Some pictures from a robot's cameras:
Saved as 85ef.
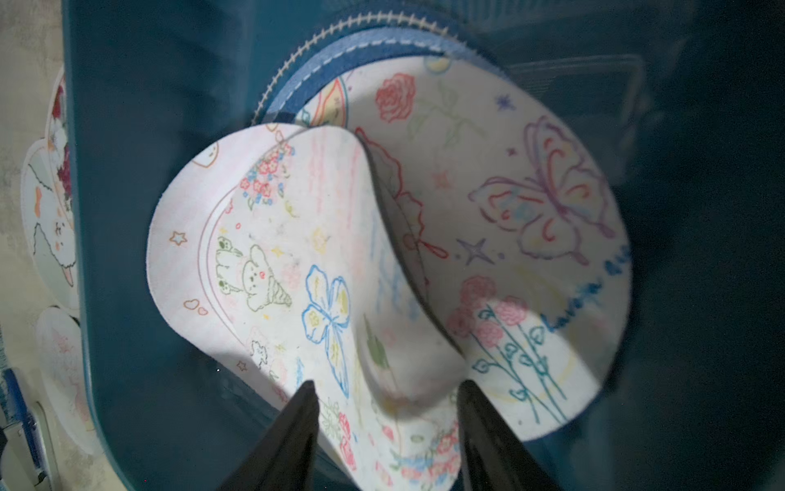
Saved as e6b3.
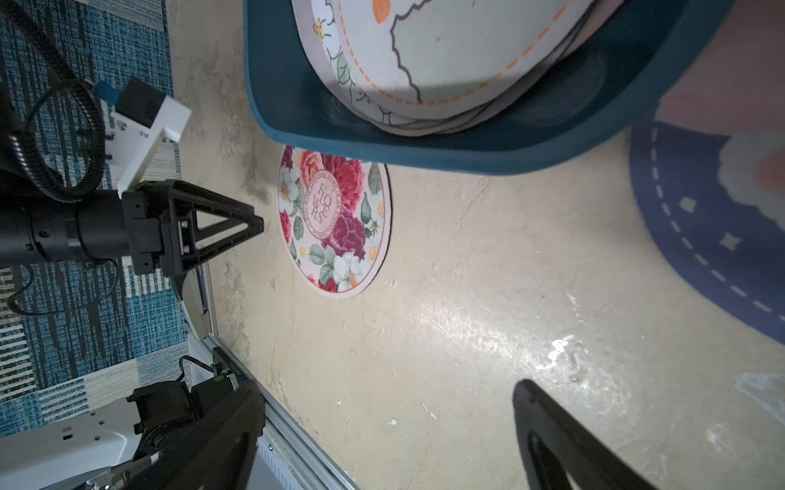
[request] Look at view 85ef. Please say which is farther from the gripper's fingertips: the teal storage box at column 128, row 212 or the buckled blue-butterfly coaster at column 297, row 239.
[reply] the teal storage box
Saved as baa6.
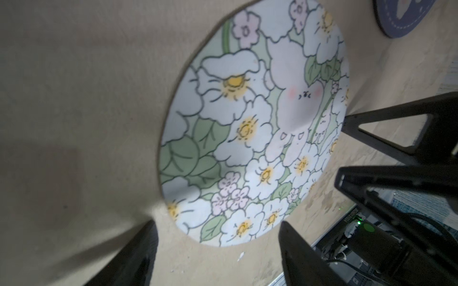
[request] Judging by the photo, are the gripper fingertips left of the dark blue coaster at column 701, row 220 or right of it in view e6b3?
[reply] left
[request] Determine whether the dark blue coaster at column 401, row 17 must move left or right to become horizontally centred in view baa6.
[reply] left
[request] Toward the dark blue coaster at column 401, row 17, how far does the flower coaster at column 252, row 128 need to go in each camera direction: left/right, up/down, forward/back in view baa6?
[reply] 5.3 inches to the right, then 3.6 inches up, then 1.4 inches forward
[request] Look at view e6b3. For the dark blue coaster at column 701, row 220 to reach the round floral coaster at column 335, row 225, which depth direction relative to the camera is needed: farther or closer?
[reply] farther
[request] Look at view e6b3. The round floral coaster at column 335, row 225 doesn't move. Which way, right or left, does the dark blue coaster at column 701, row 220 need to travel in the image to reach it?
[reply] left
